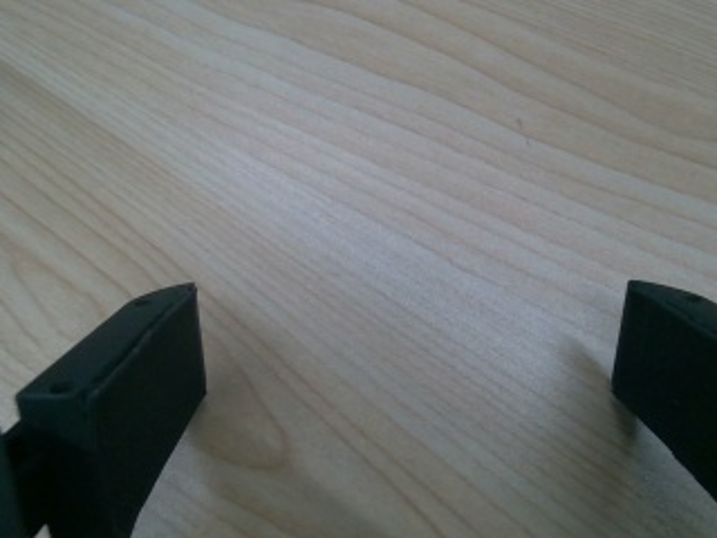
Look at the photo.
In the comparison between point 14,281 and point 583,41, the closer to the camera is point 14,281.
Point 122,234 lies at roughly 12.0 cm from the camera.
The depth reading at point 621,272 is 11.2 cm.
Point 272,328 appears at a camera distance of 10.8 cm.
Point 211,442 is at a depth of 9.7 cm.
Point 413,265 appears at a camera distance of 11.4 cm.
